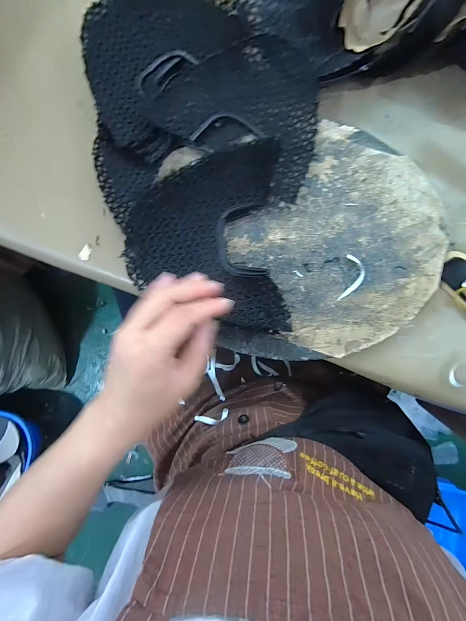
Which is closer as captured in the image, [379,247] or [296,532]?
[296,532]

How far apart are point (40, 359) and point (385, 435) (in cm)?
105.6

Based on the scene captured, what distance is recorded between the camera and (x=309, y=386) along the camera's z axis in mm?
420

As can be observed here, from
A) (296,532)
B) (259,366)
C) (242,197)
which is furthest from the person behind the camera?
(259,366)

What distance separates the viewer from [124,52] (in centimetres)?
33.2

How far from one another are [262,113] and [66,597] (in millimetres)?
481

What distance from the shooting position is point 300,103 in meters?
0.315

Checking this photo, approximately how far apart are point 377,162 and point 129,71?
0.319 meters

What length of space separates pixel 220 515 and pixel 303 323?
0.197 meters

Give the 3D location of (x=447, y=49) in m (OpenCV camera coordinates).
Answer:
(0.237, -0.288, 0.301)

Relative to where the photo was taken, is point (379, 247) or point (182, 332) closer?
point (182, 332)

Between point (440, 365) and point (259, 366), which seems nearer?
point (440, 365)

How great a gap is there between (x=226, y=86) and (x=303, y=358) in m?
0.329

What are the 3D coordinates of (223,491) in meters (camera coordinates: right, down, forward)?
(-0.008, 0.151, 0.228)

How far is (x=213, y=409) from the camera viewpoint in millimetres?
413

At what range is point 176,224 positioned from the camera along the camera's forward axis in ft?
1.005

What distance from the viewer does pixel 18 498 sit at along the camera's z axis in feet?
0.762

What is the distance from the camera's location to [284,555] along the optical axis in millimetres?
171

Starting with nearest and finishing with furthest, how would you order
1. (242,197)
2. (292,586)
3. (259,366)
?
(292,586)
(242,197)
(259,366)

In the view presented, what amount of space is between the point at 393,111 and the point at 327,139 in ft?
0.306

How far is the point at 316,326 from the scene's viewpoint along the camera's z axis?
310 mm

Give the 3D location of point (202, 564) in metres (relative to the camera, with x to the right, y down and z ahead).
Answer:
(-0.018, 0.156, 0.167)

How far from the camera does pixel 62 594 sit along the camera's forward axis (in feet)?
0.634
